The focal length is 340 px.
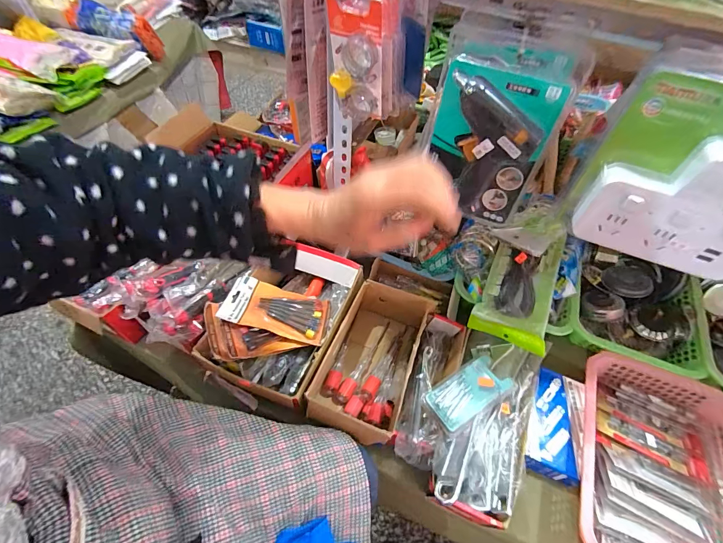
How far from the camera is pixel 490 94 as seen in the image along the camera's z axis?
336 mm

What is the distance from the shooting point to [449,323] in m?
0.604

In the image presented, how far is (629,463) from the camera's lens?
1.608 ft

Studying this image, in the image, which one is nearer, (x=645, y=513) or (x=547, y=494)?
(x=645, y=513)

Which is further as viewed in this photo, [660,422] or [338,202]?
[660,422]

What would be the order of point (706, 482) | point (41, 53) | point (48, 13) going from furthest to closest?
point (48, 13)
point (41, 53)
point (706, 482)

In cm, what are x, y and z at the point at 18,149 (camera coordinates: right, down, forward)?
(-24.5, -8.7, 24.5)

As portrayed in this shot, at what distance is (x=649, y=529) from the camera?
0.450 metres

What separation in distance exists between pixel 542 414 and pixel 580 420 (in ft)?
0.191

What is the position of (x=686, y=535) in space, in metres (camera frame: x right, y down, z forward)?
(0.415, 0.336, 0.439)

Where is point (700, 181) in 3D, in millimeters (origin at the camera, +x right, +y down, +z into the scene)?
(272, -73, 276)

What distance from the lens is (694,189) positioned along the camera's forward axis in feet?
0.927

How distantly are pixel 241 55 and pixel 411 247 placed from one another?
1962 millimetres

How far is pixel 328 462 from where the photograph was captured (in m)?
0.433

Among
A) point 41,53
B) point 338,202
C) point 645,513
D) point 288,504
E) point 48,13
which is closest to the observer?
point 338,202

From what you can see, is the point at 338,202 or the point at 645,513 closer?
the point at 338,202

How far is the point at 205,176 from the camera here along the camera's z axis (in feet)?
0.989

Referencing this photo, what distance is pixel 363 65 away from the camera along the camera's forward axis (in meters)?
0.370

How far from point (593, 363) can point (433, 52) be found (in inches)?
21.06

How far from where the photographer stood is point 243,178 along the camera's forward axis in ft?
0.994

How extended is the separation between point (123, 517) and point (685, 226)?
57.2 centimetres

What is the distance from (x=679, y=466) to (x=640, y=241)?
1.345 ft

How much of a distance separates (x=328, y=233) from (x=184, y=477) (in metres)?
0.318
